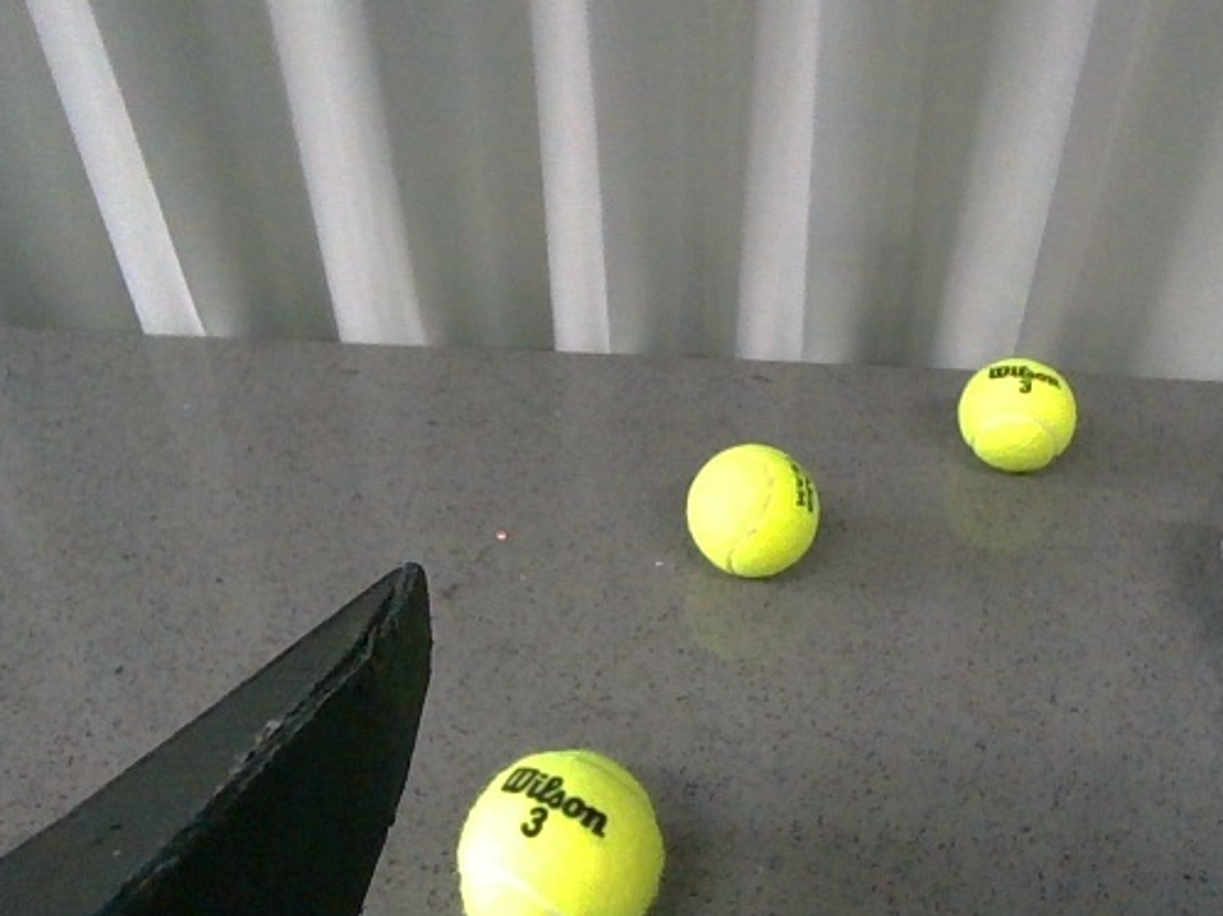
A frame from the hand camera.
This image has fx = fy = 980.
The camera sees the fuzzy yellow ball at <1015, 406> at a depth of 57 cm.
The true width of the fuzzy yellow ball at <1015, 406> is 7 cm.
